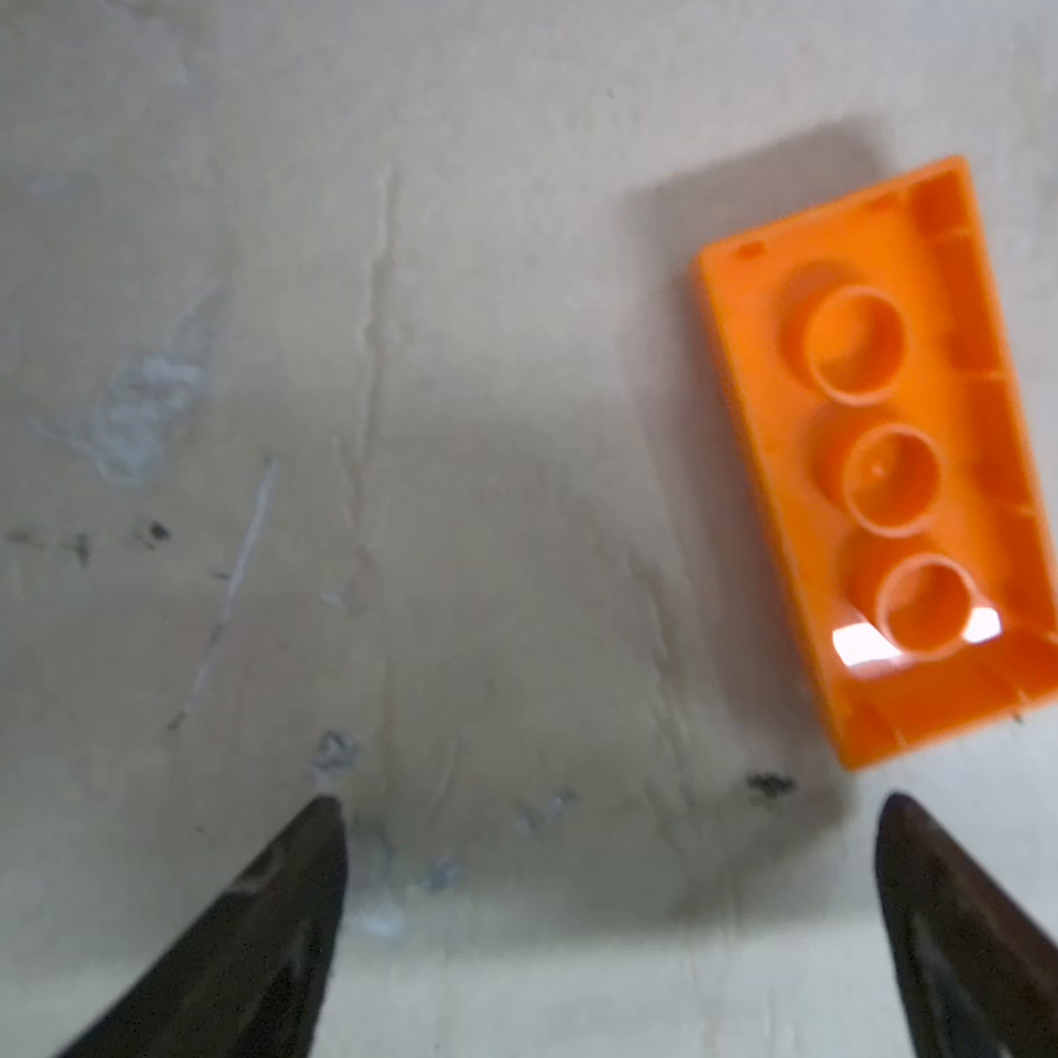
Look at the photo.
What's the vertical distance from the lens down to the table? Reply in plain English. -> The camera is at 92 millimetres.
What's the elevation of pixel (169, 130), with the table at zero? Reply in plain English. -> It's 0 millimetres up.
